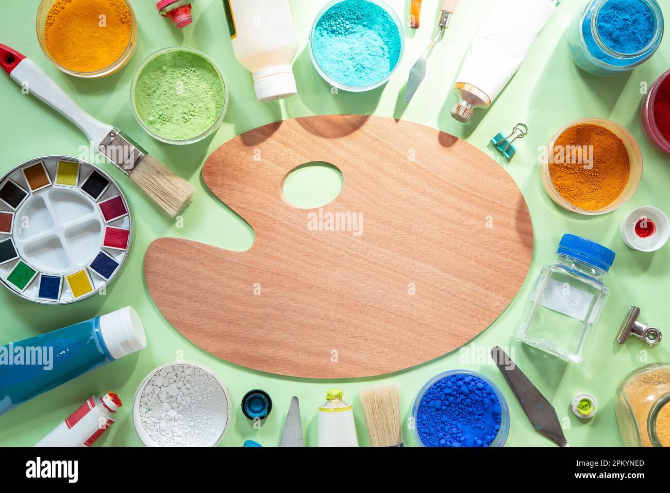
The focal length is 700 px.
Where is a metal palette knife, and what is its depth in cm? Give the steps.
Location: (530, 398)
Opposite edges: (493, 347), (565, 445)
Size in the image = √((565 − 493)² + (445 − 347)²) = 122 px
Actual size ≈ 9.3 cm
Distance from the camera = focal length × actual size ÷ size in the image = 700 × 9.3 ÷ 122 = 53.4 cm
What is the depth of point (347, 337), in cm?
53.9
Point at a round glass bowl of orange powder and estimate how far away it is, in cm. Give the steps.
Location: (591, 166)
Opposite edges: (542, 185), (639, 149)
Size in the image = √((639 − 542)² + (185 − 149)²) = 103 px
Actual size ≈ 7.9 cm
Distance from the camera = focal length × actual size ÷ size in the image = 700 × 7.9 ÷ 103 = 53.7 cm
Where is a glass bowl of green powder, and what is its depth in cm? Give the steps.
Location: (179, 95)
Opposite edges: (144, 60), (214, 131)
Size in the image = √((214 − 144)² + (131 − 60)²) = 100 px
Actual size ≈ 7.5 cm
Distance from the camera = focal length × actual size ÷ size in the image = 700 × 7.5 ÷ 100 = 52.5 cm
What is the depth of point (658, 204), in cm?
55.3
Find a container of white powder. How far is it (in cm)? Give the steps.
Location: (181, 406)
Opposite edges: (133, 412), (230, 401)
Size in the image = √((230 − 133)² + (412 − 401)²) = 98 px
Actual size ≈ 7.4 cm
Distance from the camera = focal length × actual size ÷ size in the image = 700 × 7.4 ÷ 98 = 52.9 cm
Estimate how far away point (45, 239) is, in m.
0.525
